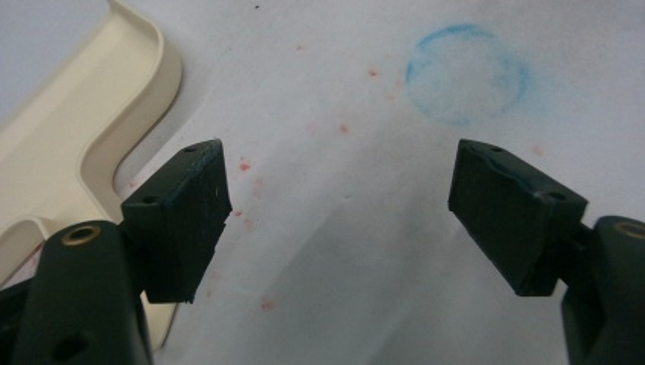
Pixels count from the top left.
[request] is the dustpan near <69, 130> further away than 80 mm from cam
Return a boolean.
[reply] true
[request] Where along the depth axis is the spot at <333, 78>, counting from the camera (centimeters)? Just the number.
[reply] 14.9
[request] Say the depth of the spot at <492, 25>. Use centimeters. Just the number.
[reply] 13.8
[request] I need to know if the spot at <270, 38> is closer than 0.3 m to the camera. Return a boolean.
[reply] true
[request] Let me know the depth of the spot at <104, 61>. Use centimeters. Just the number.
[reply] 19.6
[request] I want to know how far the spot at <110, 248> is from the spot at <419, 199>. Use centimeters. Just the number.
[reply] 9.5
